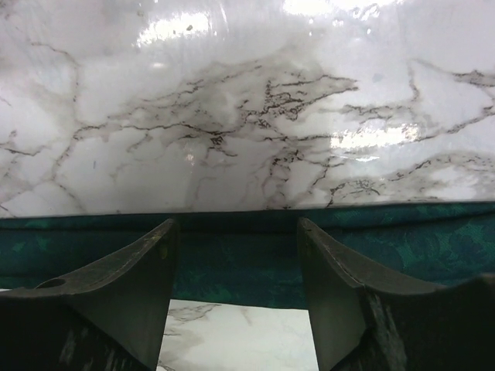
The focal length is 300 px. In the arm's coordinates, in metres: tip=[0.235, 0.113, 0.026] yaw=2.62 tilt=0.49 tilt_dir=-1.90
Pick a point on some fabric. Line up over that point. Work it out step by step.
Fabric: at (237, 255)
Spot straight below the gripper: (240, 214)
Gap right in the image ≈ -0.001 m
Gap up in the image ≈ -0.024 m
Image right, in the arm's axes = (cos(yaw), sin(yaw)) = (cos(2.62), sin(2.62)) = (-0.867, 0.498)
Image up, in the arm's axes = (-sin(yaw), cos(yaw)) = (-0.498, -0.867)
Move = gap right × image right + gap up × image up = -0.001 × (-0.867, 0.498) + (-0.024) × (-0.498, -0.867) = (0.013, 0.020) m
Target = tip + move = (0.235, 0.113) + (0.013, 0.020) = (0.248, 0.133) m
Length of the move = √(0.013² + 0.020²) = 0.024 m
Lined up already (within 0.02 m)? 0.024 ≥ 0.02, so no
